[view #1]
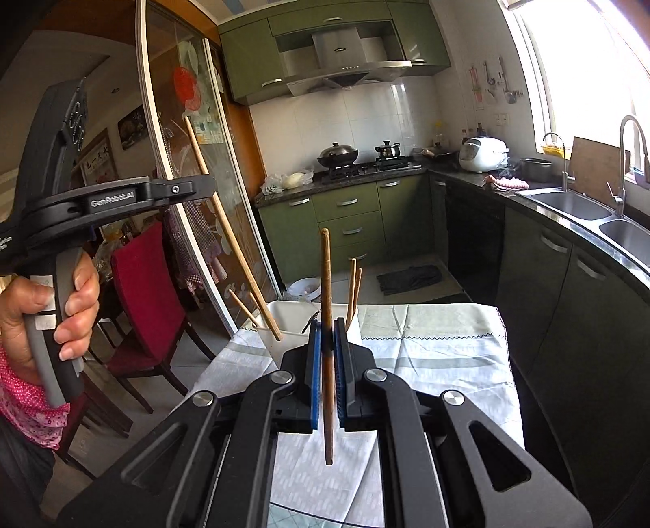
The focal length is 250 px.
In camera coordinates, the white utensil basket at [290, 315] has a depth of 37 centimetres.
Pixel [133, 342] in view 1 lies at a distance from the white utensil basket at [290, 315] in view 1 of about 126 centimetres.
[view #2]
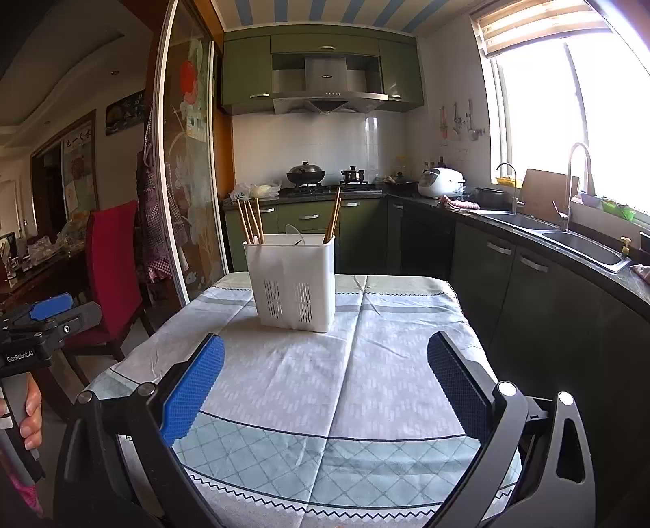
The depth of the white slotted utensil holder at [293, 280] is 39 centimetres.
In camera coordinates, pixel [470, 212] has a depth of 102 centimetres.
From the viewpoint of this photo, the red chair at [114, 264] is 85 centimetres away.
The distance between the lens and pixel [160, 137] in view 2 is 75 centimetres.
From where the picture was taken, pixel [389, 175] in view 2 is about 232 centimetres away.
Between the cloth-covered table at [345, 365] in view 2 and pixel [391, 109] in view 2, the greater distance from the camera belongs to pixel [391, 109] in view 2.
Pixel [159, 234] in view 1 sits 106 centimetres from the camera.
